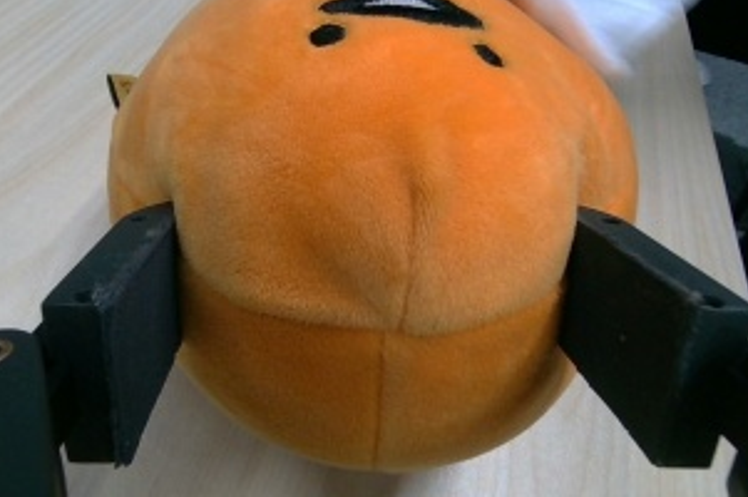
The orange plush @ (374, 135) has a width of 9.1 cm.
